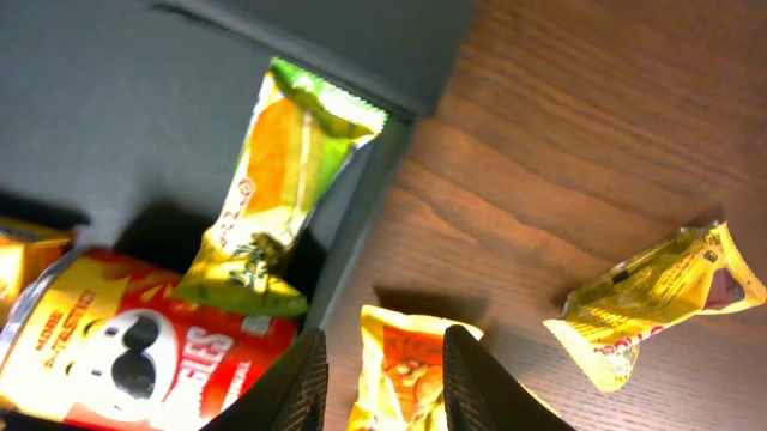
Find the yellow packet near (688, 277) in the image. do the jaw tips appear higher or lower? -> In the image, the jaw tips appear lower than the yellow packet near (688, 277).
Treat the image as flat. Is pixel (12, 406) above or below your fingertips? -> In the image, pixel (12, 406) is below the fingertips.
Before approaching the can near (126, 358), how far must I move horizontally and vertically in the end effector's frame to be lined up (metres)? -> To line the gripper up with the can near (126, 358) in its own frame, it should move 0.10 metres to the left and 0.04 metres down.
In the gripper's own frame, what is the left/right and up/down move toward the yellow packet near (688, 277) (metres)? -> It's 0.16 metres to the right and 0.04 metres down.
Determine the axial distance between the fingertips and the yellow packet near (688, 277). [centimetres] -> Approximately 9 centimetres.
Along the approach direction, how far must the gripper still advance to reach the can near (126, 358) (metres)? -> Close to 0.04 metres.
